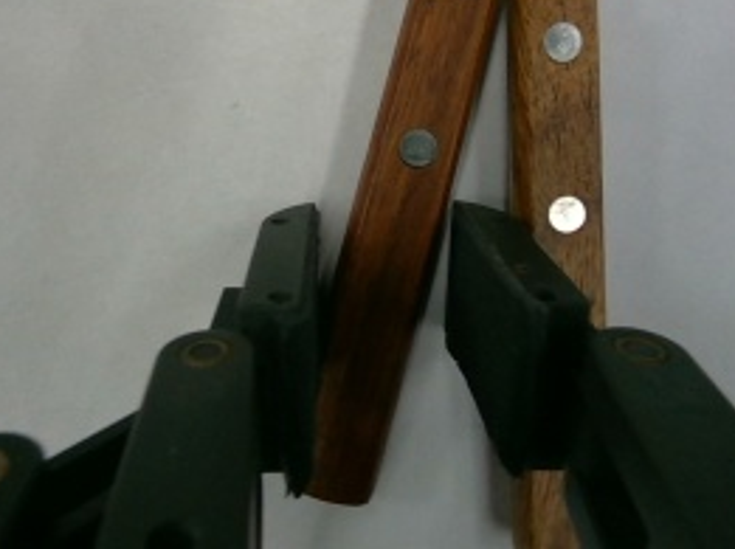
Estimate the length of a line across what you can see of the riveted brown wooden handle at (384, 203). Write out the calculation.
True size ≈ 1.5 cm
Edge pixels: (354, 196), (442, 218)
Apparent size = √((442 - 354)² + (218 - 196)²) = 91 px
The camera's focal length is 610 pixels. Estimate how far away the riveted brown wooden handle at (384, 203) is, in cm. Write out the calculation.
Distance from the camera = focal length · true size / apparent size = 610 · 1.5 / 91 = 10.1 cm
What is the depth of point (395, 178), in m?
0.104
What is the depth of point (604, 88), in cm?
10.8
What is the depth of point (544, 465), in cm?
7.5
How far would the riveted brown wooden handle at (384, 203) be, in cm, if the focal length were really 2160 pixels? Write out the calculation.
Distance from the camera = focal length · true size / apparent size = 2160 · 1.5 / 91 = 35.6 cm
